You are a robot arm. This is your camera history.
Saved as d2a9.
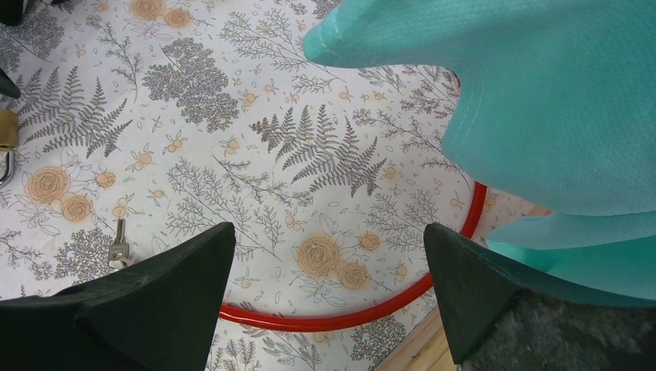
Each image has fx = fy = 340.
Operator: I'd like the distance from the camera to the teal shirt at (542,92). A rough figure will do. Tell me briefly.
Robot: 4 inches.
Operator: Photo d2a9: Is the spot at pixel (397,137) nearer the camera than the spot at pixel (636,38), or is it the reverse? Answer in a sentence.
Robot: The closer one is the spot at pixel (636,38).
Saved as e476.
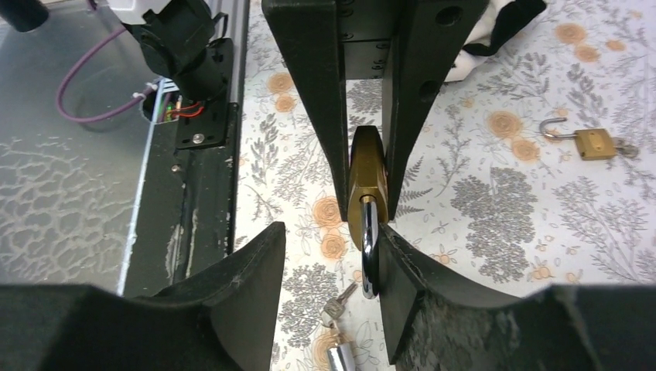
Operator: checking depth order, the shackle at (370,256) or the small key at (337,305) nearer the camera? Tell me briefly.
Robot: Looks like the shackle.
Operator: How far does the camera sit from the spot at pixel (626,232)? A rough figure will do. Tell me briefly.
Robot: About 13 inches from the camera.
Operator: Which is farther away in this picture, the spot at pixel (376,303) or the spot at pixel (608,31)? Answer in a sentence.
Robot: The spot at pixel (608,31) is further.
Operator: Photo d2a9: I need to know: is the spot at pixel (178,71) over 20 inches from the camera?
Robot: no
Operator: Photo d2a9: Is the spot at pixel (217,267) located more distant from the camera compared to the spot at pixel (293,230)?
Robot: no
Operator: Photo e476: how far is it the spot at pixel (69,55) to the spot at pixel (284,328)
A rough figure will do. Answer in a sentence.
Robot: That's roughly 24 inches.
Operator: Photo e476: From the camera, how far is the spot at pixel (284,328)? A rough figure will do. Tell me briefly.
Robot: About 13 inches.
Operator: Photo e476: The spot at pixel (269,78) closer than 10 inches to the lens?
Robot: no
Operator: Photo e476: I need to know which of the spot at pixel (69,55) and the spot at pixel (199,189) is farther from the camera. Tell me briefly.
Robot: Probably the spot at pixel (69,55).
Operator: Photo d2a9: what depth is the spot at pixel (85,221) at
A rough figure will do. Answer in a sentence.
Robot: That's 13 inches.
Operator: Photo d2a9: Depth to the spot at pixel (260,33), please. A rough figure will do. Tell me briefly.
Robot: Approximately 16 inches.
